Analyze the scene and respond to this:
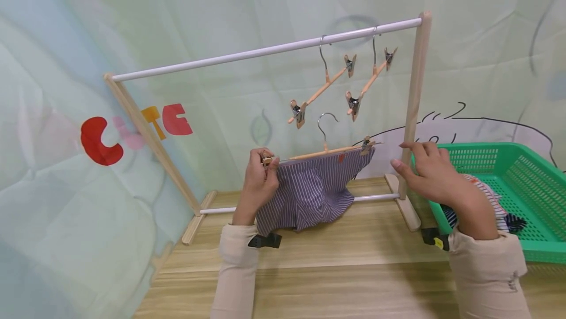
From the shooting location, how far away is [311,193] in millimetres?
478

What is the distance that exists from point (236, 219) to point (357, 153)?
0.986 ft

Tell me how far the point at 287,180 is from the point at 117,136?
37.0 cm

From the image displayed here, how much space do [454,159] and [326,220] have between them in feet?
1.353

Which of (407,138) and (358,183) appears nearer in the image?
(407,138)

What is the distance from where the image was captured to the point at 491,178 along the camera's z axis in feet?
1.954

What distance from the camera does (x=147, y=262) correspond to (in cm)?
47.5

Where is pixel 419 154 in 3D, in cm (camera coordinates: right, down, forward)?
(21.5, -0.9, 36.6)

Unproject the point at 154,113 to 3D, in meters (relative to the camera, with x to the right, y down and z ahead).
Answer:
(-0.357, -0.132, 0.561)

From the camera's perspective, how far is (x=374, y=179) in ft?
2.234

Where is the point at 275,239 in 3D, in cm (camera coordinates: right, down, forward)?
(-3.0, 16.5, 40.7)

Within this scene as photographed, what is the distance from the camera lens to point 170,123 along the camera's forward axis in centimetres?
60.2

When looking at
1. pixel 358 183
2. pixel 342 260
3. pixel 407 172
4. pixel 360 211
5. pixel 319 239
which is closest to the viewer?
pixel 407 172

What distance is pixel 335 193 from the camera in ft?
1.887

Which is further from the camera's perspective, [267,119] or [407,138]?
[267,119]

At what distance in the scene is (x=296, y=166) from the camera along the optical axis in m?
0.453

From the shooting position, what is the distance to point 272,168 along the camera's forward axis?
0.408 m

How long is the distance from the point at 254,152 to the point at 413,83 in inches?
13.22

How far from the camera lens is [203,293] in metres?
0.446

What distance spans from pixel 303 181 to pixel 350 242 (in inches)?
7.96

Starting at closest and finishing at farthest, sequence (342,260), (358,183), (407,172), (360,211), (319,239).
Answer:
1. (407,172)
2. (342,260)
3. (319,239)
4. (360,211)
5. (358,183)

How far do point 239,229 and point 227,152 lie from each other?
34.1cm

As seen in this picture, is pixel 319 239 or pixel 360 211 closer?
pixel 319 239
